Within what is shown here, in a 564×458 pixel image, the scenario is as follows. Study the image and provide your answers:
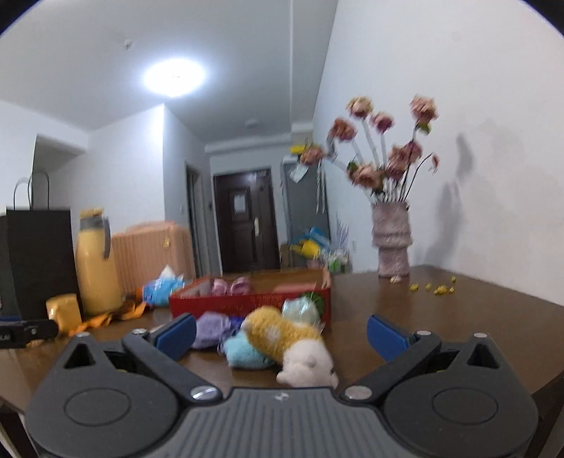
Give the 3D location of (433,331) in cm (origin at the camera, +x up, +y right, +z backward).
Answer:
(-12.3, 24.2, -35.9)

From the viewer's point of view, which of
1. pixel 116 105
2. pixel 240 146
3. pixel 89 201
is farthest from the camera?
pixel 240 146

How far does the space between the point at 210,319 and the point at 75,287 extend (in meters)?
0.520

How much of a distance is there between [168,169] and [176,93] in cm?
98.8

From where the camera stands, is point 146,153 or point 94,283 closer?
point 94,283

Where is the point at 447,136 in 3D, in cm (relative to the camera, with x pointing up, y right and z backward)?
(37.4, 51.8, -64.6)

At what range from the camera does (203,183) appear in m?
4.477

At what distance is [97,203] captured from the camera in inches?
112.36

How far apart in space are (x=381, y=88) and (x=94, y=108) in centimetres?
326.3

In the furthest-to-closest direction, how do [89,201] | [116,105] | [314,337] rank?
[89,201] > [116,105] > [314,337]

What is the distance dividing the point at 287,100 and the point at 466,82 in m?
3.264

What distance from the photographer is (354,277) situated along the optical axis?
827mm

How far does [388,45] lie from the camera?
815 mm

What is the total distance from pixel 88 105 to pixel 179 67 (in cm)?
132.8

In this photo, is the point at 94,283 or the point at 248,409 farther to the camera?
the point at 94,283

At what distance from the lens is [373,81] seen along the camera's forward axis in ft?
3.649

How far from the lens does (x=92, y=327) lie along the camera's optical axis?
0.504m

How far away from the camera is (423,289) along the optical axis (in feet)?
1.950

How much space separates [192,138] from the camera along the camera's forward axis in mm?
3916

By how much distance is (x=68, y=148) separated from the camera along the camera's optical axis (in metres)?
2.530

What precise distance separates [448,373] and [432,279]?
721 millimetres

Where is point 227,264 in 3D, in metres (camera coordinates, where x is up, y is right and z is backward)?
(-0.200, -1.098, -5.145)

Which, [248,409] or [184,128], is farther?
[184,128]
